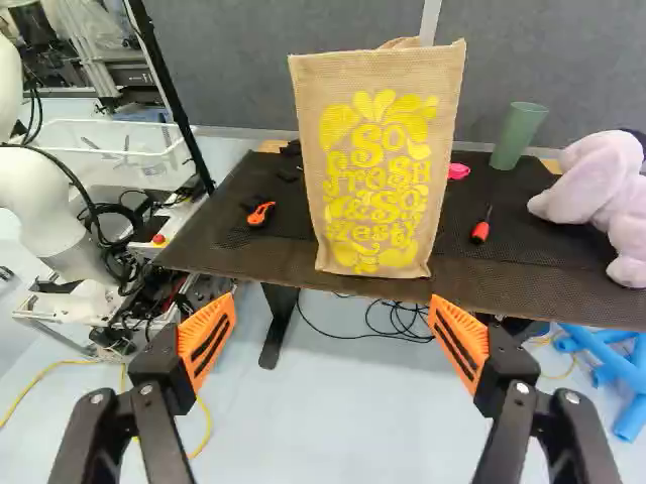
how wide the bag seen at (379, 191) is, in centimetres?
It's about 21.3 cm across.
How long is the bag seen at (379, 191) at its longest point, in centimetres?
Looks like 34.5 cm.
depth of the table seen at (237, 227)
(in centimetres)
Looks like 56.8 cm.
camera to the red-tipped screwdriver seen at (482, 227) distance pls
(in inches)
Looks like 20.4 in.
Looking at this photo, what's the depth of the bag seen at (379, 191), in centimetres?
Close to 35.1 cm.
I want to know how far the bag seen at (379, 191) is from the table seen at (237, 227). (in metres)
The distance is about 0.366 m.
